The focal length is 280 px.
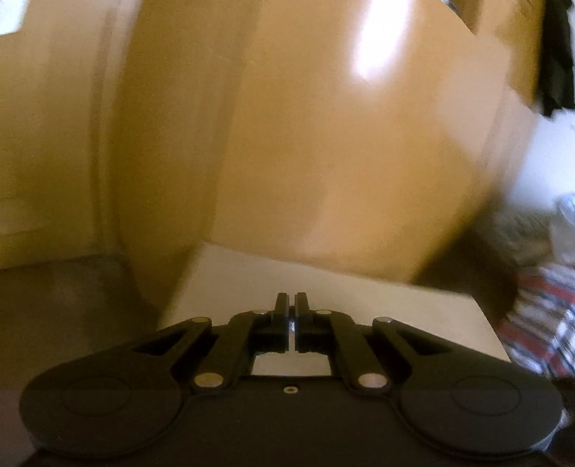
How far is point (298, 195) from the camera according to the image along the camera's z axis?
1.538 feet

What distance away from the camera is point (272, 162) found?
43.3cm

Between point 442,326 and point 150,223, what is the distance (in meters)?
0.660

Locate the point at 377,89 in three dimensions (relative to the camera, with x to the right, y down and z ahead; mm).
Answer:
(143, -232, 385)

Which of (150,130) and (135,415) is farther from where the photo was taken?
(150,130)

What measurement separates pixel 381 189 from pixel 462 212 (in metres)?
0.583

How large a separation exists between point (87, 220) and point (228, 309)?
2.007ft

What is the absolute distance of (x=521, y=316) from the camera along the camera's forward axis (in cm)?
51.2

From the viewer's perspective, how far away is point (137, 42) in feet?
1.399

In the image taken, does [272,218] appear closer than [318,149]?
No

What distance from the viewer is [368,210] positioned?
0.526m

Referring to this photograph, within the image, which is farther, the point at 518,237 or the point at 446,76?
the point at 518,237

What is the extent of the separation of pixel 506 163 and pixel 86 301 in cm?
172.7

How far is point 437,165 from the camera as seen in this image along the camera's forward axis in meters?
0.564

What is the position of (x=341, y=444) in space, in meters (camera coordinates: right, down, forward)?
(0.010, 0.039, 0.040)

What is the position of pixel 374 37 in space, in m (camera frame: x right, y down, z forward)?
(0.134, -0.304, 0.335)

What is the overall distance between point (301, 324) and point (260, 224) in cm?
39.9

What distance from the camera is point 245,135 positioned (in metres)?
0.405

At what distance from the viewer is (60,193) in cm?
57.7

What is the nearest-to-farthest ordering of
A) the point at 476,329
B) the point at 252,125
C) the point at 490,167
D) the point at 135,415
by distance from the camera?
the point at 135,415, the point at 252,125, the point at 476,329, the point at 490,167

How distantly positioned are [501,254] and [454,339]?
78.8cm

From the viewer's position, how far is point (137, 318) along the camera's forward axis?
2.197 ft

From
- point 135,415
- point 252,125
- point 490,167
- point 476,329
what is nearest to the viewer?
point 135,415
